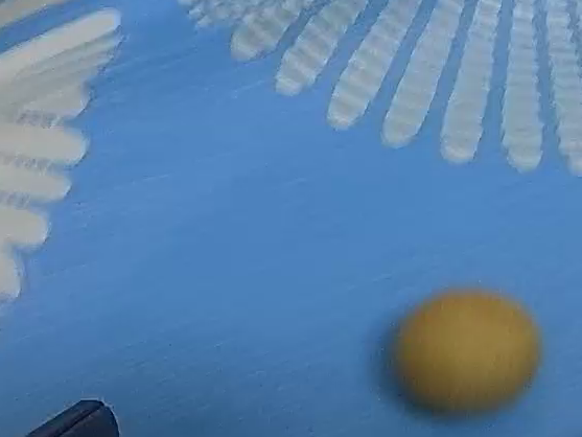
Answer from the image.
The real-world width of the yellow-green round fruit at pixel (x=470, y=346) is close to 3 cm.
